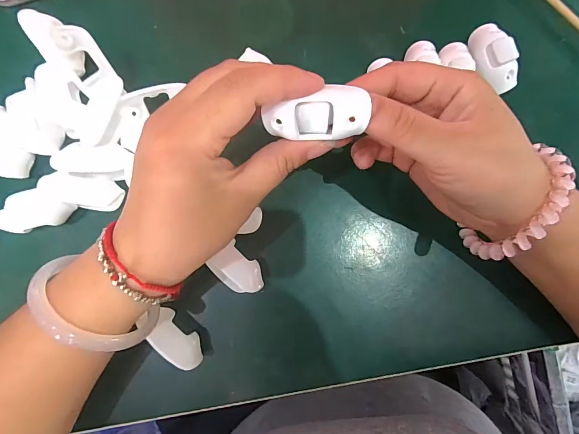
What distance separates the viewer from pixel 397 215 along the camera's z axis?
26.8cm

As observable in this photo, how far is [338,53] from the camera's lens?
0.910 feet

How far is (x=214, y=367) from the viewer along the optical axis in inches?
10.20

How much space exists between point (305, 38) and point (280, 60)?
0.091 ft

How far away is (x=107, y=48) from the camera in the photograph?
26.4cm

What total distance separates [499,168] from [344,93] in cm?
8.3

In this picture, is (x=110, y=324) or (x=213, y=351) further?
(x=213, y=351)

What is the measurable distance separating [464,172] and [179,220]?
13.7 cm

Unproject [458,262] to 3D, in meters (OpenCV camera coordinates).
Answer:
(0.129, 0.035, 0.263)

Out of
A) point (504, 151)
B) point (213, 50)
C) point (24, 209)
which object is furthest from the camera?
point (213, 50)

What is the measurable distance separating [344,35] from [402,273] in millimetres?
193

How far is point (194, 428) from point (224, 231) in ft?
1.009

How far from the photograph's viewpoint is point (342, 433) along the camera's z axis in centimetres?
22.3

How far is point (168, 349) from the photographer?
0.237 m

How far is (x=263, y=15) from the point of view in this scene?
27.8 centimetres

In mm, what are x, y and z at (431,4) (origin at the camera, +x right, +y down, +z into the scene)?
(116, -173, 282)

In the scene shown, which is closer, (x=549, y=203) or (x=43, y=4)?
(x=549, y=203)

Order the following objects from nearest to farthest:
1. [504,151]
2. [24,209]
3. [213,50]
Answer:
[504,151], [24,209], [213,50]

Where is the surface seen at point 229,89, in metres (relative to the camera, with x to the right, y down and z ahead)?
(-0.025, -0.053, 0.148)

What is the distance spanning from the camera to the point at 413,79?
177 millimetres

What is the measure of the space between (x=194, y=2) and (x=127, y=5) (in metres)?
0.050

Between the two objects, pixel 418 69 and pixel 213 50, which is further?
pixel 213 50

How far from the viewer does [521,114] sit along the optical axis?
0.281 m
